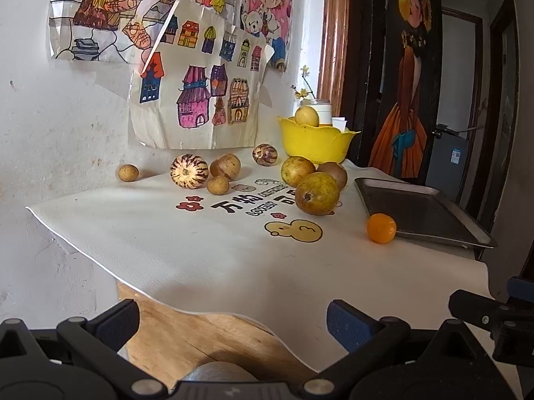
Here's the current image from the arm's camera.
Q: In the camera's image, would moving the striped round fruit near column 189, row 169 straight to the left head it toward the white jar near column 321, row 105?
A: no
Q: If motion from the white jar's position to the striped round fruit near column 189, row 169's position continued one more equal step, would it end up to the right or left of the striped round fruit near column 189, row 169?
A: left
